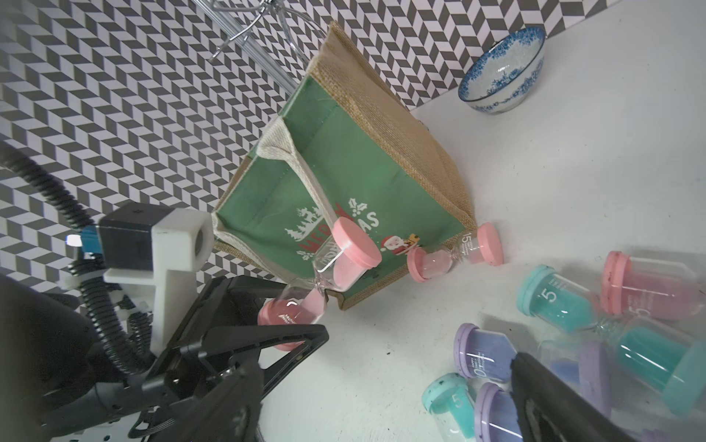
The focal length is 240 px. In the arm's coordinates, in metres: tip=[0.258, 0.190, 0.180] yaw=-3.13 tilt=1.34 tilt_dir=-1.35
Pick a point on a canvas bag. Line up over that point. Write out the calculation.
Canvas bag: pixel (344, 157)
Where the gripper would land: (505, 428)
Offset right in the image ≈ -0.030 m
Offset up in the image ≈ 0.182 m
Image right, in the arm's axes = (cos(yaw), sin(yaw)) = (cos(-3.13), sin(-3.13)) = (-1.000, -0.012)
Image up, in the arm's axes = (-sin(yaw), cos(yaw)) = (0.012, -1.000)
Move = offset right · image right + offset up · image up = -0.030 · (-1.000, -0.012) + 0.182 · (0.012, -1.000) = (0.032, -0.182) m
New position = tip + move = (0.258, 0.190) + (0.032, -0.182) = (0.290, 0.008) m
Length of the move = √(0.032² + (-0.182)²) = 0.185 m
Lined up already (within 0.02 m)? 0.185 ≥ 0.02, so no
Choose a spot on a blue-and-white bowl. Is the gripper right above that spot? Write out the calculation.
Blue-and-white bowl: pixel (494, 95)
Where the gripper would land: (505, 428)
Offset right in the image ≈ 0.123 m (as if seen from straight overhead; perspective puts the point's pixel left of the landing spot)
Offset up in the image ≈ 0.348 m
Image right, in the arm's axes = (cos(yaw), sin(yaw)) = (cos(-3.13), sin(-3.13)) = (-1.000, -0.012)
Image up, in the arm's axes = (-sin(yaw), cos(yaw)) = (0.012, -1.000)
Move = offset right · image right + offset up · image up = 0.123 · (-1.000, -0.012) + 0.348 · (0.012, -1.000) = (-0.119, -0.349) m
New position = tip + move = (0.258, 0.190) + (-0.119, -0.349) = (0.139, -0.159) m
Length of the move = √((-0.119)² + (-0.349)²) = 0.369 m
Lined up (within 0.02 m)? 0.369 ≥ 0.02, so no
